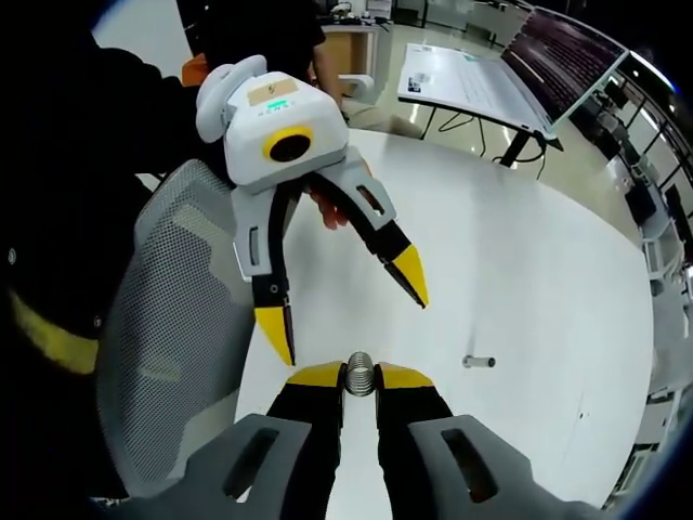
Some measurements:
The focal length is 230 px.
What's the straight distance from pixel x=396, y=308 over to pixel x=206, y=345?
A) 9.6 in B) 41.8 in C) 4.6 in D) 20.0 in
A

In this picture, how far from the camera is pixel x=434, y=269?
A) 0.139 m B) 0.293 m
B

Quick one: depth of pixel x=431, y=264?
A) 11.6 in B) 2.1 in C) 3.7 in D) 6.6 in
A

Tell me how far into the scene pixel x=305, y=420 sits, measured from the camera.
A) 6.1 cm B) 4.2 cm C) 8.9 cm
A

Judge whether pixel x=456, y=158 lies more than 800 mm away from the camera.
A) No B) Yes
A

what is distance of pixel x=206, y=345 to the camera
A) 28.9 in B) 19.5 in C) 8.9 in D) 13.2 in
C

